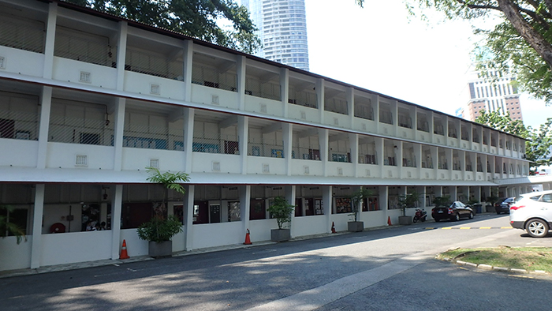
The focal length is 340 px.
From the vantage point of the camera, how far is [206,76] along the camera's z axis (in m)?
18.5

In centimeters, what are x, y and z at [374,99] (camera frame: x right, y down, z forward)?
(717, -406, 2505)

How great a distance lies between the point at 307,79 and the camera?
21.0m

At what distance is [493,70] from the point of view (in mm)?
21844

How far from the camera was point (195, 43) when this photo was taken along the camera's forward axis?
16000mm

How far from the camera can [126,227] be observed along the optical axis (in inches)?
620

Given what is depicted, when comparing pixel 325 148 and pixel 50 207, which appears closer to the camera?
pixel 50 207

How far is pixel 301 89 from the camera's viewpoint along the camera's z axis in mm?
22781

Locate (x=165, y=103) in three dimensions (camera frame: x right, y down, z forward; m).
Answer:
(-4.76, -2.27, 14.83)

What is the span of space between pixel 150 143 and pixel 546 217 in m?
16.8

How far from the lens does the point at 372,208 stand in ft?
95.3

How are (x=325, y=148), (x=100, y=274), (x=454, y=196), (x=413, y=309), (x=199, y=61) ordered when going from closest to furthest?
(x=413, y=309) < (x=100, y=274) < (x=199, y=61) < (x=325, y=148) < (x=454, y=196)

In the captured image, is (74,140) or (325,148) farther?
(325,148)

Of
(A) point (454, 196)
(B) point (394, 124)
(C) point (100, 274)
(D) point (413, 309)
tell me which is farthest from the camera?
(A) point (454, 196)

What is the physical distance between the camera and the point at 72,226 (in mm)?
14484

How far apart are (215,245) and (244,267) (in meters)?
6.38

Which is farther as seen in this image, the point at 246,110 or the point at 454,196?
the point at 454,196

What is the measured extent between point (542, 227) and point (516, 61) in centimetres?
1092

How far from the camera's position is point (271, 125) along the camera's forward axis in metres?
19.8

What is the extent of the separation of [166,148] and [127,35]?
17.6 feet

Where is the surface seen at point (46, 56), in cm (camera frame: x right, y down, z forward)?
(-824, -355, 1230)

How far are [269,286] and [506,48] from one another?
66.0ft

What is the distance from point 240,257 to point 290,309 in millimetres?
6621
